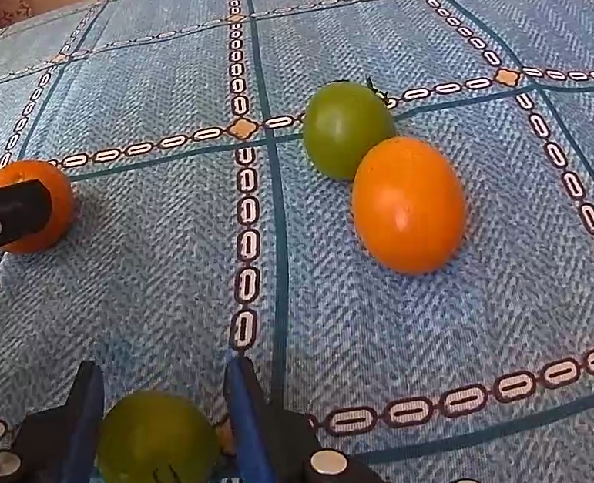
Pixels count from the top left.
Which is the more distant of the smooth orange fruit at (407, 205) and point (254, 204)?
point (254, 204)
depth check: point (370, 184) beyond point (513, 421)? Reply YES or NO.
YES.
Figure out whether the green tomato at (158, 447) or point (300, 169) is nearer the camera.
green tomato at (158, 447)
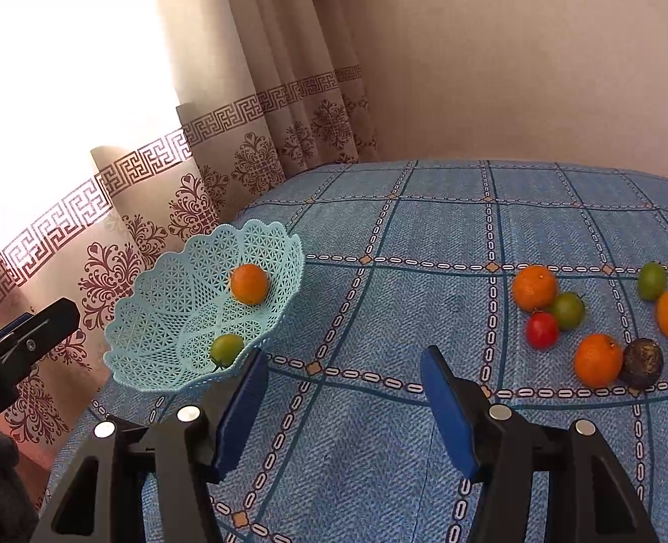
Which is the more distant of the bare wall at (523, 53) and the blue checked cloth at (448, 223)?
bare wall
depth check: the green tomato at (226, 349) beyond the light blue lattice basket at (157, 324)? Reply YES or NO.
NO.
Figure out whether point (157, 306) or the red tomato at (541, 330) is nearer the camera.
red tomato at (541, 330)
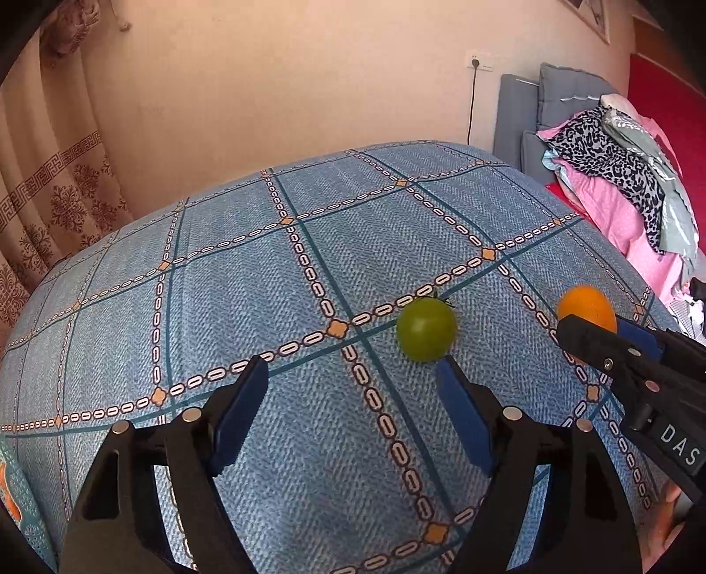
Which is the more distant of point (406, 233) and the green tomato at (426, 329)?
point (406, 233)
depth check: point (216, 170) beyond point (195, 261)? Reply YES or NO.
YES.
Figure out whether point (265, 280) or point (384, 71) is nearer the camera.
point (265, 280)
